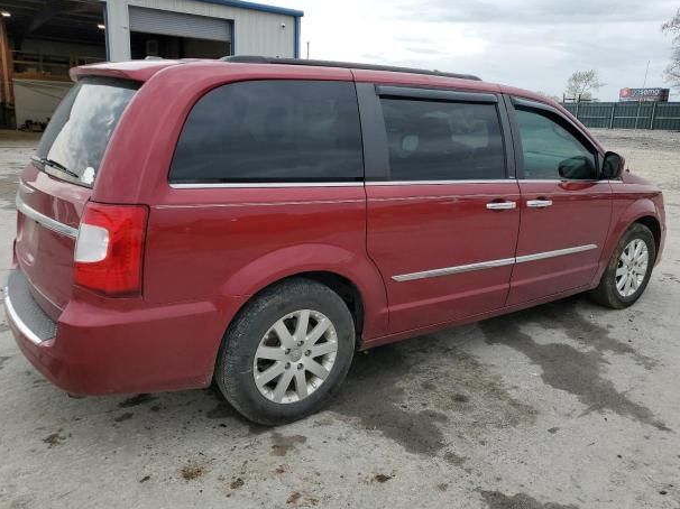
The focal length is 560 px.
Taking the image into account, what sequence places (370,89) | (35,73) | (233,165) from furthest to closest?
(35,73) → (370,89) → (233,165)

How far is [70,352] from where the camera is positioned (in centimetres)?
227

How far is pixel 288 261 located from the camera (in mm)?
2580

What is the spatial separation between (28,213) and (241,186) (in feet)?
3.86

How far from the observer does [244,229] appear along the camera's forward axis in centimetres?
244

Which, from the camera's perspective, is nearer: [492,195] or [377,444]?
[377,444]

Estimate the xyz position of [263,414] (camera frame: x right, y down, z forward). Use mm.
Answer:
(-372, 774, 2716)

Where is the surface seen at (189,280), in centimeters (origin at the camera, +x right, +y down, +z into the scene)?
(-64, 11, 236)

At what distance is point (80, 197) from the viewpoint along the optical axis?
7.61ft

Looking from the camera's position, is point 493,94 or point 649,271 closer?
point 493,94

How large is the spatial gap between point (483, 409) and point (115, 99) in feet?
7.93

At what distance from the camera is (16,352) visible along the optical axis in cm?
348

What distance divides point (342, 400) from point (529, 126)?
2.15 meters

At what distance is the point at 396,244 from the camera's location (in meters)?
2.98

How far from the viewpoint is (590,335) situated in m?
4.14

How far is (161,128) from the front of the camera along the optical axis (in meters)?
2.29

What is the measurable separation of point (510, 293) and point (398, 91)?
154 centimetres

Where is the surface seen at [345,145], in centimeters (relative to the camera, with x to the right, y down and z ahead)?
(3, -55, 280)

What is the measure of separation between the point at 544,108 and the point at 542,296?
4.32ft

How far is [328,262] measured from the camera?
2.71 metres

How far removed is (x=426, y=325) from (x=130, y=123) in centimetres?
197

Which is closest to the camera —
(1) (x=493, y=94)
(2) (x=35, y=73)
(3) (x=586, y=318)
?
(1) (x=493, y=94)

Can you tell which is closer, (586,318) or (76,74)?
(76,74)
